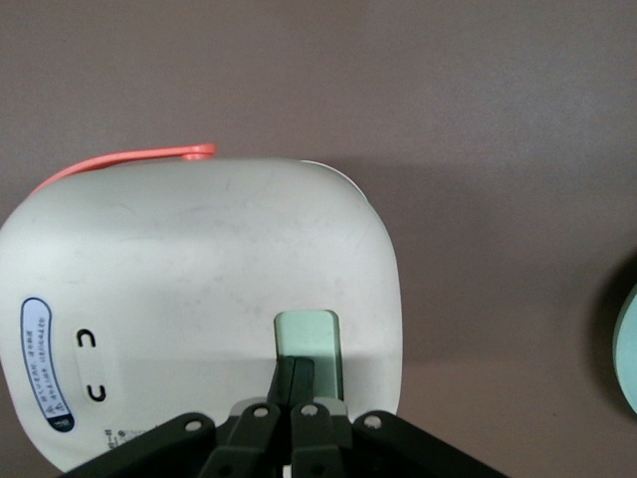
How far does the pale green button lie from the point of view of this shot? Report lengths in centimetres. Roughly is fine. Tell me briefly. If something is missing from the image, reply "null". About 15cm from the camera.
